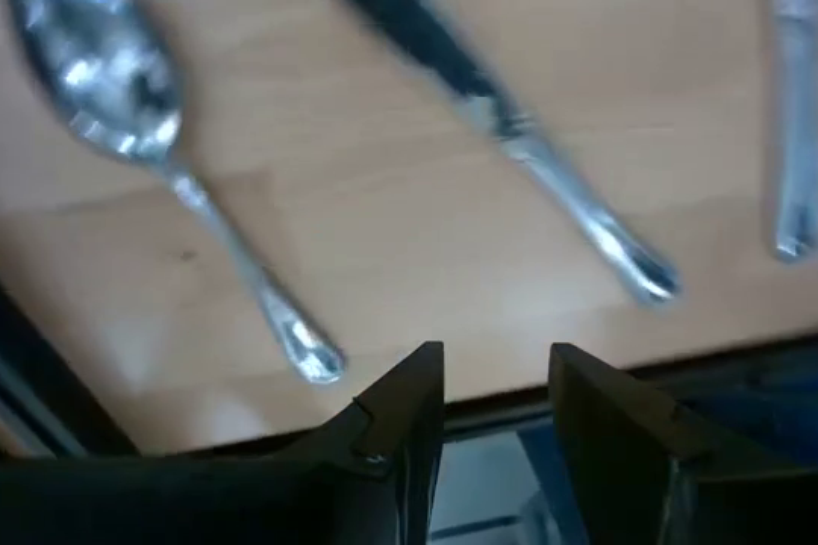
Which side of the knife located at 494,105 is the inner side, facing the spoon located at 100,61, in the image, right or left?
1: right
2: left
2: left
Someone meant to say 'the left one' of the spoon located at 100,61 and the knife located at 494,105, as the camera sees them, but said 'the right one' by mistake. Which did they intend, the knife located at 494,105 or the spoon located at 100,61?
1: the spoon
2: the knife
1: the spoon
